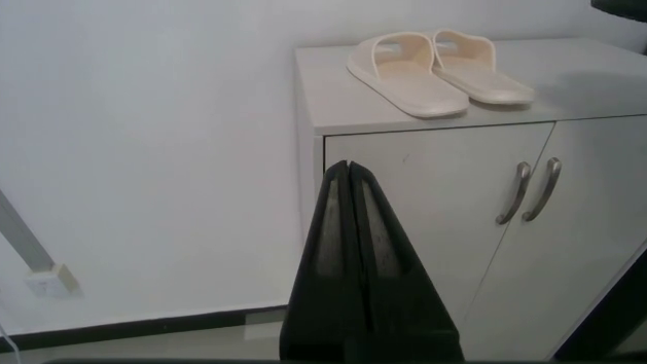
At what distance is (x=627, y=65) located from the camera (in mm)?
457

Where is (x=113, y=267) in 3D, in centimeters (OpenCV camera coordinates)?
(-42.4, 17.3, 66.2)

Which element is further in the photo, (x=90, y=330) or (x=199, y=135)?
(x=90, y=330)

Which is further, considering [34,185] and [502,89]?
[34,185]

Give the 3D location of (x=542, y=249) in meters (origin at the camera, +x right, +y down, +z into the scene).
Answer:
(0.286, 0.088, 0.435)

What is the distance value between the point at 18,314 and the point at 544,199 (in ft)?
3.239

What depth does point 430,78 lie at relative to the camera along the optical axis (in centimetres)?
32.6

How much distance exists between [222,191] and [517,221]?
0.461m

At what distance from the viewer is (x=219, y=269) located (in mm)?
710

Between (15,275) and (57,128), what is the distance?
357mm

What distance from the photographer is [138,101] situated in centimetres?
49.5

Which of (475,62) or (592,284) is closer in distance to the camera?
(475,62)

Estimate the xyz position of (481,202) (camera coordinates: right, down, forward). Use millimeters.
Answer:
(170, 22, 360)

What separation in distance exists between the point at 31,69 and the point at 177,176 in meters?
0.239

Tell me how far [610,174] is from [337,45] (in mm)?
378

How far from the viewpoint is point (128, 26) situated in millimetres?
443

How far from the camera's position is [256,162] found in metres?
0.579

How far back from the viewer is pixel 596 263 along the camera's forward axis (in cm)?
47.8

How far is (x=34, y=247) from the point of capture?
0.600 metres

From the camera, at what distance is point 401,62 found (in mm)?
361

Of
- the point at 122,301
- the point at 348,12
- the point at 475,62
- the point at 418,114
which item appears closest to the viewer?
the point at 418,114

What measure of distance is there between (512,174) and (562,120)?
6.5cm

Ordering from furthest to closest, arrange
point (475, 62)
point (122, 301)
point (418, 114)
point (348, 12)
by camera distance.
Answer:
point (122, 301)
point (348, 12)
point (475, 62)
point (418, 114)
